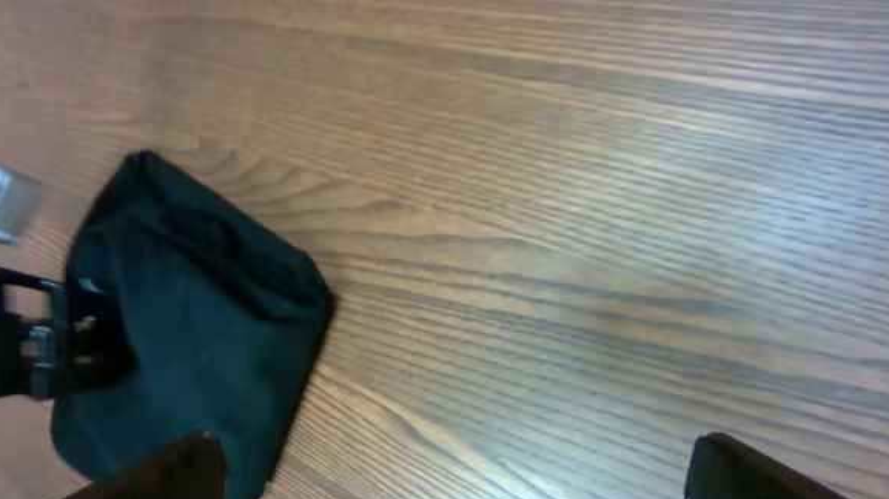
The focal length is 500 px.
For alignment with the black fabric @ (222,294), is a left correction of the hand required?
Yes
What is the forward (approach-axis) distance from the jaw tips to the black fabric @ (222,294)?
7.8 inches
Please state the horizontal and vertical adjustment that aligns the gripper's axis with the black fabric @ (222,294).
Left by 5.7 inches, then down by 2.6 inches
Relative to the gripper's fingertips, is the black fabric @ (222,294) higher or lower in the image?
Higher
